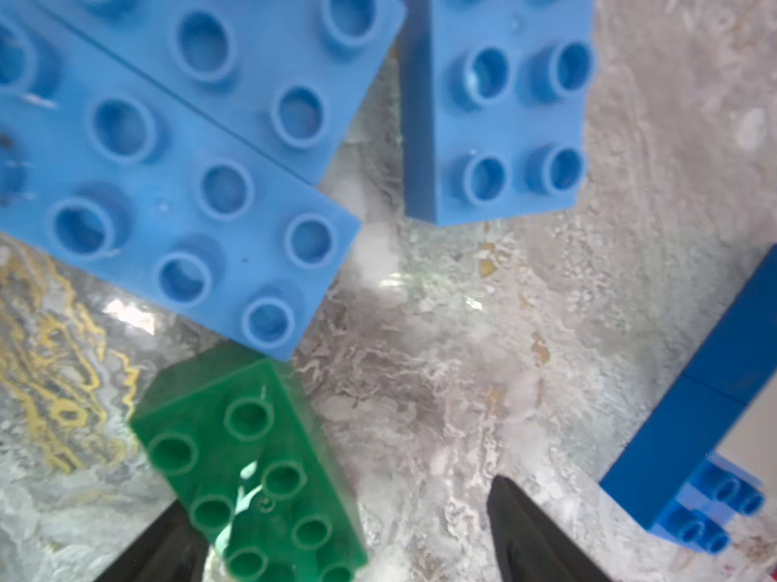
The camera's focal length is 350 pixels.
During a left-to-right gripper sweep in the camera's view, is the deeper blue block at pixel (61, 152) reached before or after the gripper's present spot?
before

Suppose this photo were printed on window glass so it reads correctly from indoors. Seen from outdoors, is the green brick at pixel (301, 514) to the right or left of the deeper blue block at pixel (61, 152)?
left

